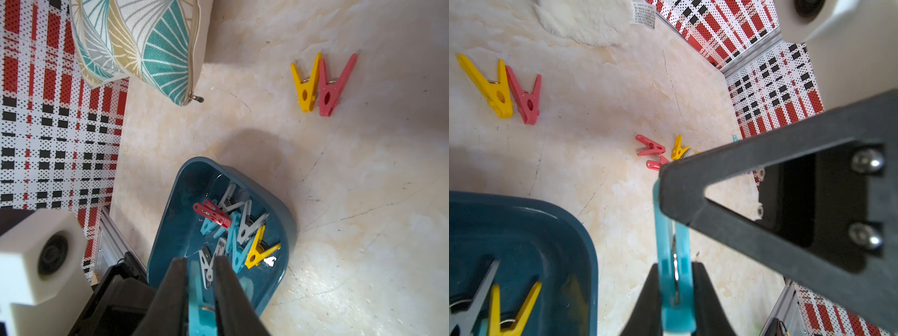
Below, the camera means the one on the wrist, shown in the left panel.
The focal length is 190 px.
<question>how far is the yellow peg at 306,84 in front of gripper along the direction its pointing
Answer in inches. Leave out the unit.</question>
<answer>6.1</answer>
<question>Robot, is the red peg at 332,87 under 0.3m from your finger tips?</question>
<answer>yes</answer>
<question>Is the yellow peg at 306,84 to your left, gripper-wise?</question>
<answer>no</answer>
